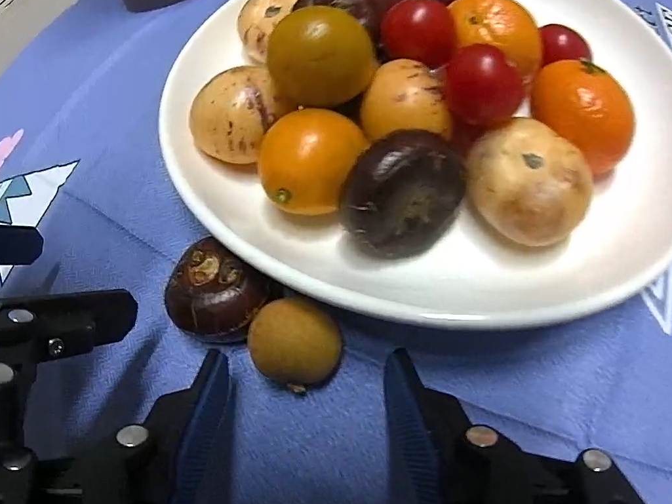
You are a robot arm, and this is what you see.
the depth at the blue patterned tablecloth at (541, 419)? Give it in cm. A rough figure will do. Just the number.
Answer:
11
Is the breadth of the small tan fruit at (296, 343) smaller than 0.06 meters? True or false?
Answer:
True.
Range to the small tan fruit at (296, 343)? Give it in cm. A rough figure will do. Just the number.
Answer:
12
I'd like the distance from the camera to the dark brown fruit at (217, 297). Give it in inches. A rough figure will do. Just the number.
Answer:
5
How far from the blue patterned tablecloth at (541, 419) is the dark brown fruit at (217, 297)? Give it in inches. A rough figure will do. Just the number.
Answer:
5
